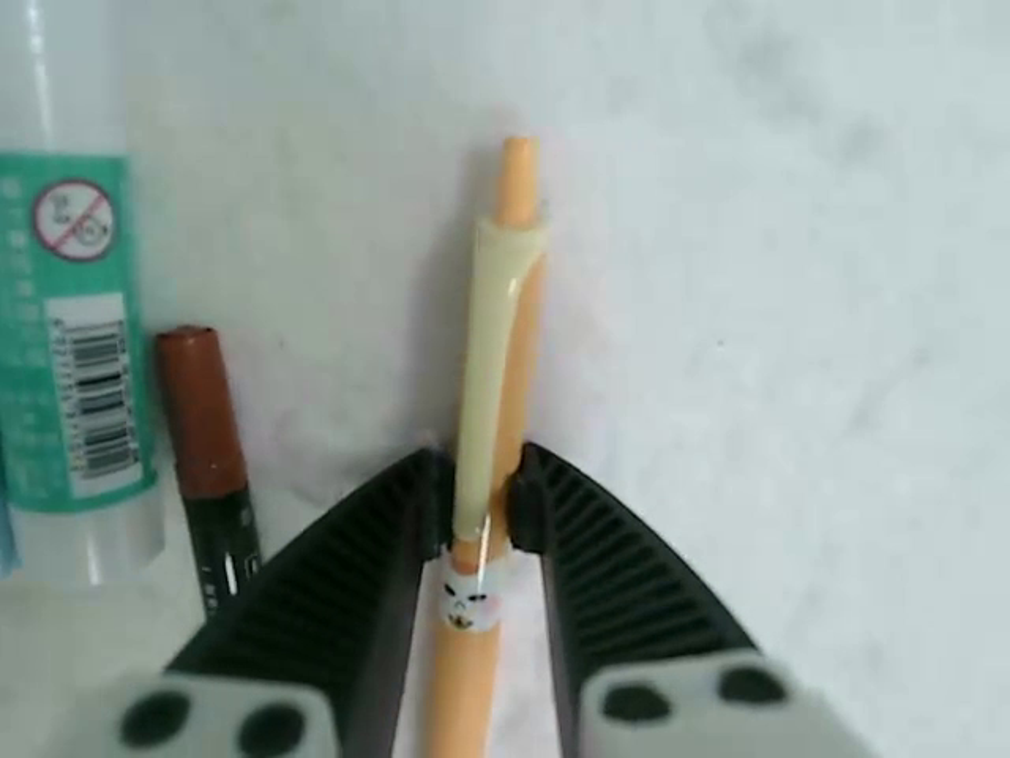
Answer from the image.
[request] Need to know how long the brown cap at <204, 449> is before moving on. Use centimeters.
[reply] I'd put the brown cap at <204, 449> at 3.0 centimeters.
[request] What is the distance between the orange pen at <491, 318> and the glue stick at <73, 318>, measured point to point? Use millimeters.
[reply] My estimate is 60 millimeters.
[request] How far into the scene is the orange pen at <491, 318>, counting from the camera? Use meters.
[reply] The orange pen at <491, 318> sits about 0.120 meters away.
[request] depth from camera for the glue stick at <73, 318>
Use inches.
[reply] About 3.7 inches from the camera.
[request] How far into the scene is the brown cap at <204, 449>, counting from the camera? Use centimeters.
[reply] Maybe 11.9 centimeters.
